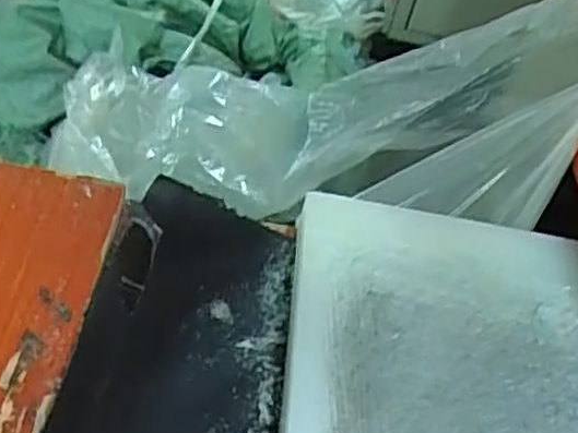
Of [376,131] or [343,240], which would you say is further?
[376,131]

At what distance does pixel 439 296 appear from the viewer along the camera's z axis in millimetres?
518

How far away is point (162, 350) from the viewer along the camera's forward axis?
1.637 ft

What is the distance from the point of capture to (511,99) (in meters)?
0.599

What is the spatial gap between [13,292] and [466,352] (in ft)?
0.971

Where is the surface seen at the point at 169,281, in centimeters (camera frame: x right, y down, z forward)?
(-8.1, 4.5, 51.8)

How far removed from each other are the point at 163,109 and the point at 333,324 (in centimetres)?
38.9

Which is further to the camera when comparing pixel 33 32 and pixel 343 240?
pixel 33 32

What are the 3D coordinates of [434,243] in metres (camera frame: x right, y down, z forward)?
(0.111, 0.021, 0.557)

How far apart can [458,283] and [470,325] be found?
3.6cm

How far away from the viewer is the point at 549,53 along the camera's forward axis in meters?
0.554

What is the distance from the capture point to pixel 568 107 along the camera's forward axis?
21.42 inches

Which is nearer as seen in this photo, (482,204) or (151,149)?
(482,204)

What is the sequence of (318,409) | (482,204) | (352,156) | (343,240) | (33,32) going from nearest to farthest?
1. (318,409)
2. (343,240)
3. (482,204)
4. (352,156)
5. (33,32)

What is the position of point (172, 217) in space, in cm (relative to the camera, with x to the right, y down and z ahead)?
(-8.0, 0.1, 52.3)

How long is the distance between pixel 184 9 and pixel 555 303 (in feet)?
2.103

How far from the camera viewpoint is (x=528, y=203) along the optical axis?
23.61 inches

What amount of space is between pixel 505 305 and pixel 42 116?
0.697 meters

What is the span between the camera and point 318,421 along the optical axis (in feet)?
1.437

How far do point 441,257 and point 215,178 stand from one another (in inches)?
10.11

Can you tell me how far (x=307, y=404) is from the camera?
0.447 meters

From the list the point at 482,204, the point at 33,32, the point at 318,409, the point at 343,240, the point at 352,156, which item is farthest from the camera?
the point at 33,32

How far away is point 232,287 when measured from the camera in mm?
535
